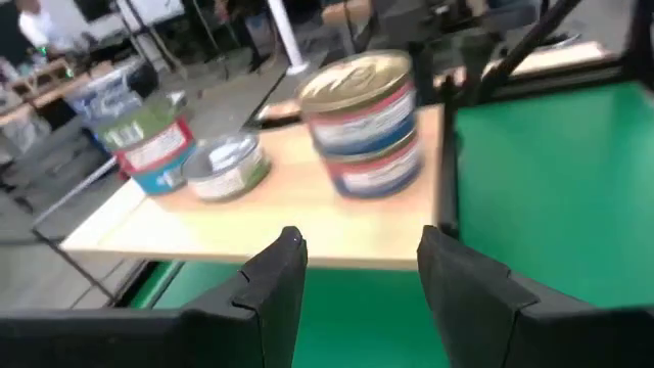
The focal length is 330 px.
Which way is the tin at x=371, y=175 from the fingertips, left or right, and how far? [centimetres]
right: 2.0 centimetres
distance camera the tin at x=371, y=175
Options: 49.8 centimetres | 34.8 centimetres | 24.4 centimetres | 17.0 centimetres
24.4 centimetres
does the gripper's pointing line pass within 2 centimetres of the on-edge tuna can at x=358, y=97
Options: Yes | No
No
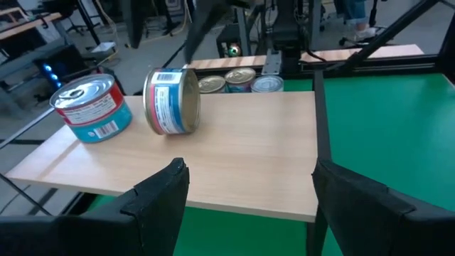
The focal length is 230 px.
Which way is the can at x=87, y=102 from the fingertips, left or right, and how far?
Options: left: 19.3 centimetres | right: 19.3 centimetres
left: 19.3 centimetres
distance camera the can at x=87, y=102
Options: 17.2 centimetres | 10.1 centimetres | 29.3 centimetres | 49.7 centimetres
29.3 centimetres
